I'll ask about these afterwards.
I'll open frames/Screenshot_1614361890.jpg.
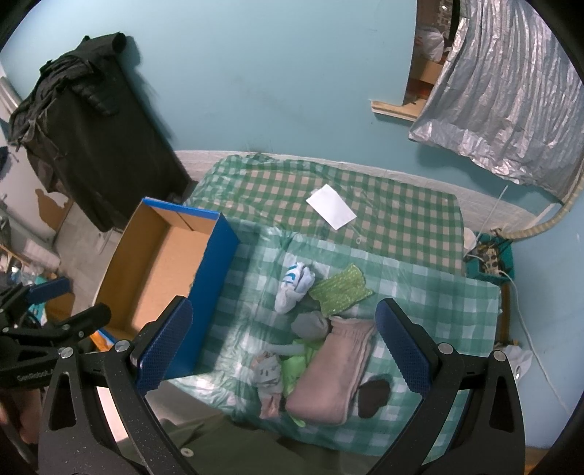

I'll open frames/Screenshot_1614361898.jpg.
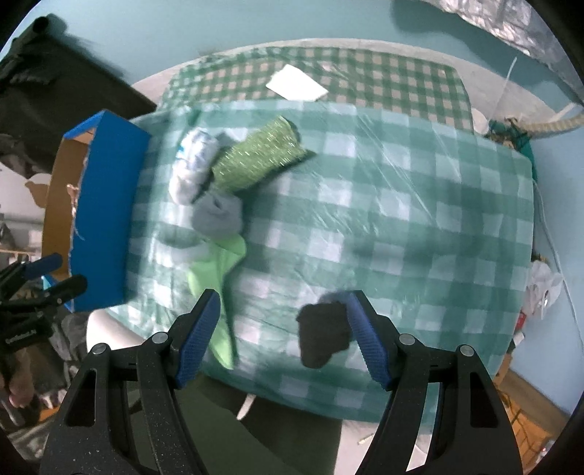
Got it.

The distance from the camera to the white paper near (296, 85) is 602 millimetres.
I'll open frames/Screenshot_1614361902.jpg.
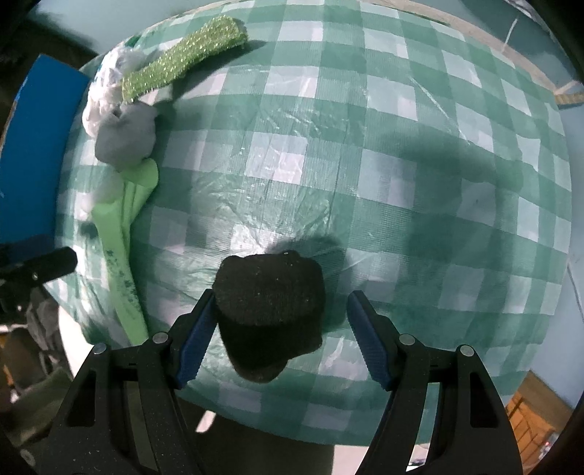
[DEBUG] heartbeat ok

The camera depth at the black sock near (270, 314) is 96 millimetres.
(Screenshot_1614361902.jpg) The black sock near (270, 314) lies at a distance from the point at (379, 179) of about 96 millimetres.
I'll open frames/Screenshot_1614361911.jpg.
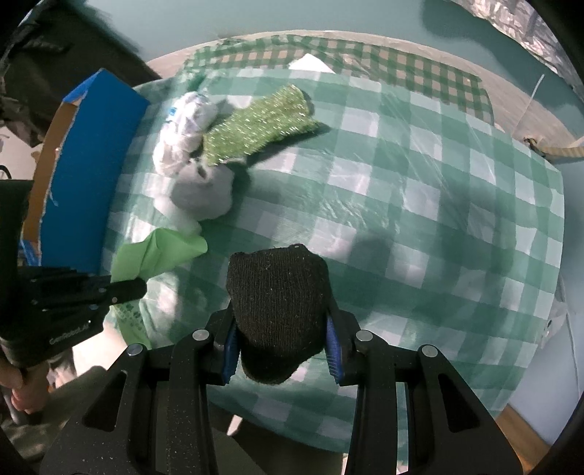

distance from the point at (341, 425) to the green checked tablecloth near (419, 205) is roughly 224 millimetres
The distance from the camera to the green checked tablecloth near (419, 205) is 168 millimetres.
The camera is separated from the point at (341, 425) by 161 millimetres.
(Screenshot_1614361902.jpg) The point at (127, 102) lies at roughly 114 millimetres from the camera.
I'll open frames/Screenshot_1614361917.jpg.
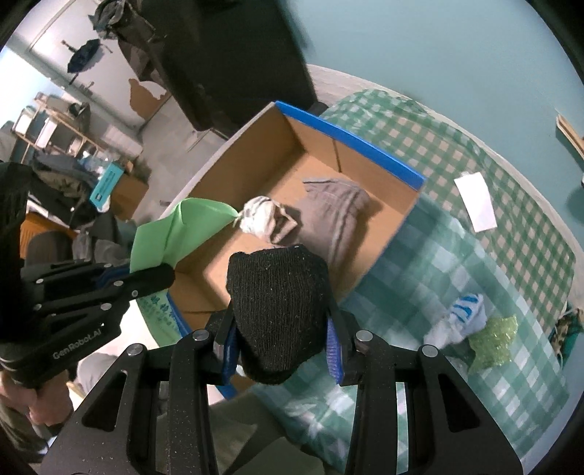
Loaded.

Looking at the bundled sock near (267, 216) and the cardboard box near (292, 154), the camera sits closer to the bundled sock.
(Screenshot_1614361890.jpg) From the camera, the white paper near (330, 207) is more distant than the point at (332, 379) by 574 millimetres.
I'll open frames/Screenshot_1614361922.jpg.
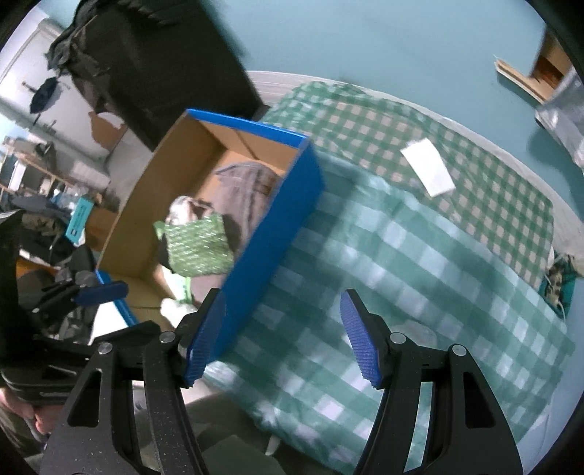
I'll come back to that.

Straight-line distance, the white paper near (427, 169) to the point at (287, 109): 554 millimetres.
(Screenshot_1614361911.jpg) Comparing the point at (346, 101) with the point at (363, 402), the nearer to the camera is the point at (363, 402).
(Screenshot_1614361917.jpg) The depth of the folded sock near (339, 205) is 264 millimetres.
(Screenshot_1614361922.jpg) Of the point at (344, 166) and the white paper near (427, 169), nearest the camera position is the point at (344, 166).
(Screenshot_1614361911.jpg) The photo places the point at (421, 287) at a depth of 161 millimetres.
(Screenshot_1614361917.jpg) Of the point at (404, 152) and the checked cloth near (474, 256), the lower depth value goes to the checked cloth near (474, 256).
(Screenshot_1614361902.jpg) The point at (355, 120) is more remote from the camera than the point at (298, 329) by 23 millimetres.
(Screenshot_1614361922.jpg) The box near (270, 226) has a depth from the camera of 225 millimetres.
